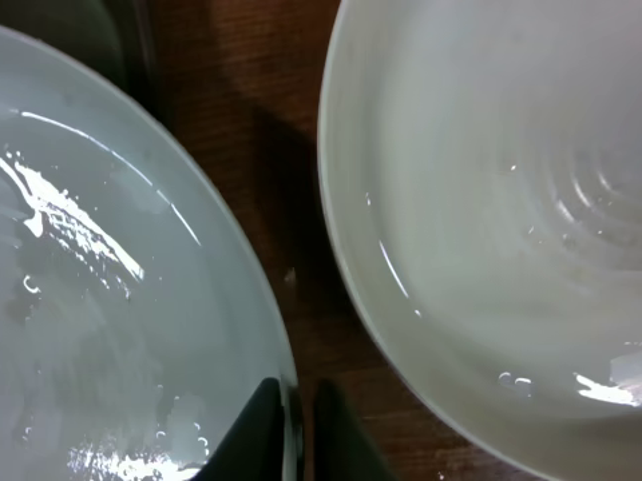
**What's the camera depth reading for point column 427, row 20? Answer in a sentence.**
In camera coordinates, point column 427, row 20 has a depth of 12.2 cm.

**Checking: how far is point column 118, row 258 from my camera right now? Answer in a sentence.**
The distance between the camera and point column 118, row 258 comes out to 11.7 cm.

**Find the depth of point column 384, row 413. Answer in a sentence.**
In this image, the depth of point column 384, row 413 is roughly 13.4 cm.

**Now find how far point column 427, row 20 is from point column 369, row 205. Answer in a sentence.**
The direct distance between point column 369, row 205 and point column 427, row 20 works out to 5.4 cm.

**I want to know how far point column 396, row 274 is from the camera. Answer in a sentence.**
The range from the camera to point column 396, row 274 is 12.8 cm.

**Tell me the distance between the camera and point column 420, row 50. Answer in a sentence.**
Looking through the camera, point column 420, row 50 is about 12.3 cm away.

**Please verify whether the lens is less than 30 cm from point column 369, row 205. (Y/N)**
Y.

